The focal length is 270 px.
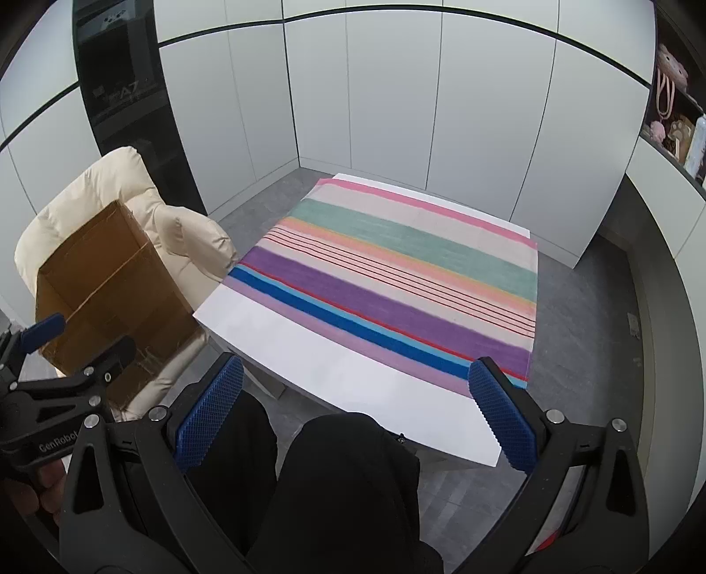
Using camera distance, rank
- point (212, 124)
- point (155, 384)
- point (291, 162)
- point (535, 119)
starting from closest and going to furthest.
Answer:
point (155, 384)
point (535, 119)
point (212, 124)
point (291, 162)

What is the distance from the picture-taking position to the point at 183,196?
43.87 inches

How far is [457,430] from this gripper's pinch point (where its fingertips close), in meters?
0.280

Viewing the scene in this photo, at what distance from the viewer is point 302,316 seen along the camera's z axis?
433 millimetres

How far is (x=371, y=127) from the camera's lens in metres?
1.263

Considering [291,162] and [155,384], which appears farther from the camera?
[291,162]

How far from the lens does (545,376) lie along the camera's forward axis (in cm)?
76.2

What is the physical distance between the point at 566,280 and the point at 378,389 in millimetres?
1237

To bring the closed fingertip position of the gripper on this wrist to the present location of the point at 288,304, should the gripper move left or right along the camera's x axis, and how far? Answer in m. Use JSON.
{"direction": "left", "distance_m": 0.110}

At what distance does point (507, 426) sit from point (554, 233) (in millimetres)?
1378

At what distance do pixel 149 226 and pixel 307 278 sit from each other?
519 millimetres

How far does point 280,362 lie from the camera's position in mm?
382

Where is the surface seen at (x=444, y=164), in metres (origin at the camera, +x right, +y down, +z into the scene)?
(0.441, -0.554, 1.188)

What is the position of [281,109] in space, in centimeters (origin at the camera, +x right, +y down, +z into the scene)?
(-43.3, -101.0, 136.6)

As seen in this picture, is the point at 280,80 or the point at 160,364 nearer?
the point at 160,364

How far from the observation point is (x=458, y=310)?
0.430m

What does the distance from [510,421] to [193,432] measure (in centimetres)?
9.9

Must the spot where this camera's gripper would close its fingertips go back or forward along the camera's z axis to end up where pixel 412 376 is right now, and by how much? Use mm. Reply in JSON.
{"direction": "forward", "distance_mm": 234}

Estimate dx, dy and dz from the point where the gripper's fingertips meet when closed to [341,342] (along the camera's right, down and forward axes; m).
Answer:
(-0.020, 0.060, 0.272)

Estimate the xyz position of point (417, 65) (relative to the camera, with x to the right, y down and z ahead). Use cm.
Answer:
(27.8, -93.3, 89.8)

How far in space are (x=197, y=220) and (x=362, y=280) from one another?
37.4 cm

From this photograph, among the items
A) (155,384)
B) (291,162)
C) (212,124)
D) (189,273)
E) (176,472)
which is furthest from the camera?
(291,162)

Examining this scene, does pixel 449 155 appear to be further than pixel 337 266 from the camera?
Yes

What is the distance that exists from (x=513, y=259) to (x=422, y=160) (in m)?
0.920

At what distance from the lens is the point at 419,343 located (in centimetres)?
39.5

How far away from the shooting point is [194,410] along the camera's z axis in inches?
2.64

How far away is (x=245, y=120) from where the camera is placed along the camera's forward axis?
3.967 ft
